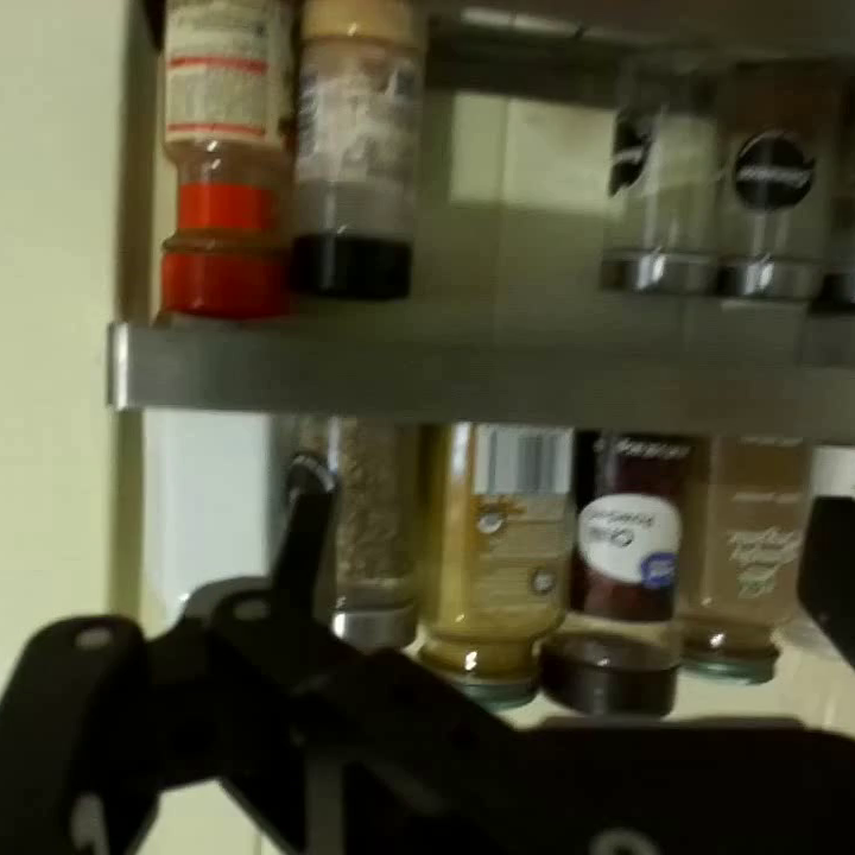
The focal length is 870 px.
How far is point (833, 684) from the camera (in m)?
0.39
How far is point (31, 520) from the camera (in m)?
0.31
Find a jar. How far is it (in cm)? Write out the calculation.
Location: (496, 464)
Endpoints: (423, 563), (567, 567)
Size in the image = √((567 − 423)² + (567 − 563)²) = 144 px
Real size ≈ 5.0 cm
Distance from the camera = focal length × real size / size in the image = 870 × 5.0 / 144 = 30.2 cm
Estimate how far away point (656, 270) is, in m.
0.33
